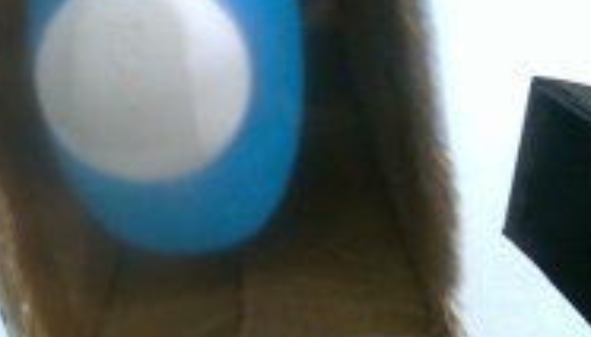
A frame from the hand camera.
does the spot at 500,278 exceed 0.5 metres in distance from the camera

No

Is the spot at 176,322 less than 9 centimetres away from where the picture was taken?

No

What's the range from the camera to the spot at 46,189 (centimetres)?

16.8 centimetres

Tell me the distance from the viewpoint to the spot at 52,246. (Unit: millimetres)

167 millimetres

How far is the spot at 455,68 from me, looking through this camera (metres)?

0.302 metres

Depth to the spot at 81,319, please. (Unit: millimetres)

178 millimetres

